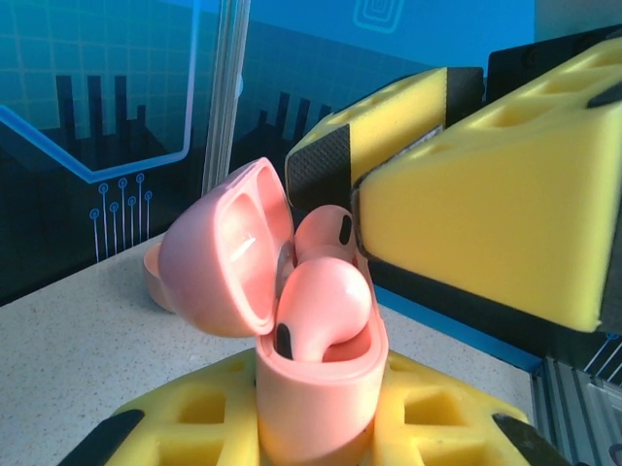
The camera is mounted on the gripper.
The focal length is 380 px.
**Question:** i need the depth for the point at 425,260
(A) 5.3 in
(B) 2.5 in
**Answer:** (B) 2.5 in

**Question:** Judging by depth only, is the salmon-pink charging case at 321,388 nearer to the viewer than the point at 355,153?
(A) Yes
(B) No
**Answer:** (A) Yes

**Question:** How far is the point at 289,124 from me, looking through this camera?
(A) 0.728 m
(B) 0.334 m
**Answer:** (A) 0.728 m

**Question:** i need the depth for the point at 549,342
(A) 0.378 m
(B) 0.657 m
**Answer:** (B) 0.657 m

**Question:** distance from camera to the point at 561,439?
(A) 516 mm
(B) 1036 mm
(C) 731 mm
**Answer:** (A) 516 mm

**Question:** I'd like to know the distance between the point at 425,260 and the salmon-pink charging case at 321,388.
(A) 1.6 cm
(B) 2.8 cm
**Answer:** (B) 2.8 cm

